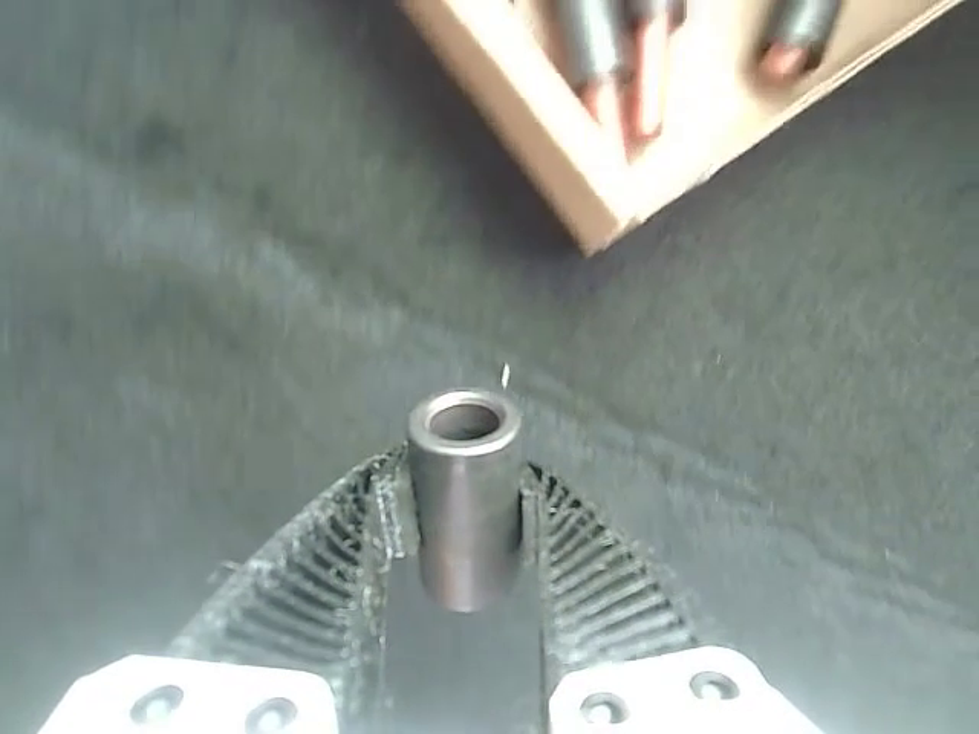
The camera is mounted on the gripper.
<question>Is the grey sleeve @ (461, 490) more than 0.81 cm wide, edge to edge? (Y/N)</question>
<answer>Y</answer>
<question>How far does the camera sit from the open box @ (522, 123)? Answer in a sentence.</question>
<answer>From where the picture was taken, the open box @ (522, 123) is about 16.7 cm away.</answer>
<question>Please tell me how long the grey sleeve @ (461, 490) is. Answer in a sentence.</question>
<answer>The estimated length of the grey sleeve @ (461, 490) is 4.3 cm.</answer>
